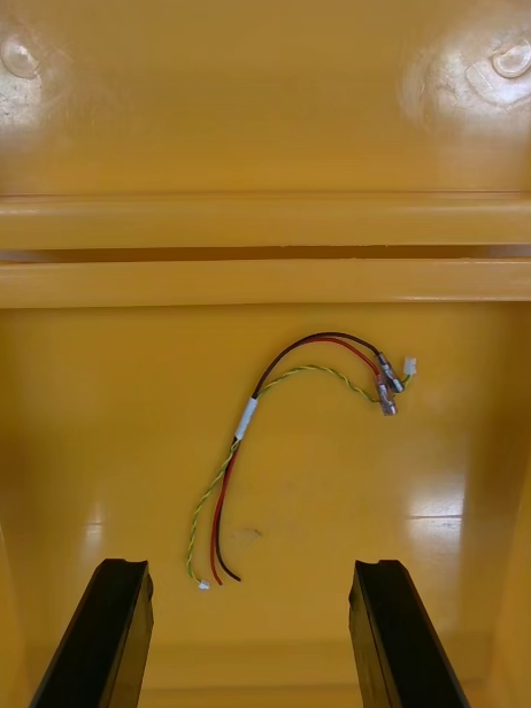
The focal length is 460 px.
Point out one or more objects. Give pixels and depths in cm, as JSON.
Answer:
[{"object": "yellow bin", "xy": [263, 124], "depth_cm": 19.7}]

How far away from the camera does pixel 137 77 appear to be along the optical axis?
189 millimetres

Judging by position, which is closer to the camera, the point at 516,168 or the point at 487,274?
the point at 487,274

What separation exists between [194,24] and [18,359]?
17.2cm

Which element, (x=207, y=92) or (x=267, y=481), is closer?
(x=207, y=92)

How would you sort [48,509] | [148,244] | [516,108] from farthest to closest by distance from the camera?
[48,509] → [516,108] → [148,244]

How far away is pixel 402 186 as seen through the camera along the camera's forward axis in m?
0.209

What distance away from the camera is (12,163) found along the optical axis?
7.70 inches

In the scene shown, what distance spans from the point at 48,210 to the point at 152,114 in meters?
0.078

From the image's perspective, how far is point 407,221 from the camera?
5.98 inches

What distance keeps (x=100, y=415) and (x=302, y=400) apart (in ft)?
0.347

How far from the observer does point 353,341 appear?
23.0cm

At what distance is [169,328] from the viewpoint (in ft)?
0.729

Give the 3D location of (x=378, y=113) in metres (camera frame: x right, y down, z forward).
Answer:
(0.050, -0.106, 0.199)

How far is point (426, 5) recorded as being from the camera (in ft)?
0.614

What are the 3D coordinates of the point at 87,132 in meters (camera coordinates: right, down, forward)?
(-0.077, -0.096, 0.194)

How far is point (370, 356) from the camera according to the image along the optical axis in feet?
0.763

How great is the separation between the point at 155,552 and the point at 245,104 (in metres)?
0.240
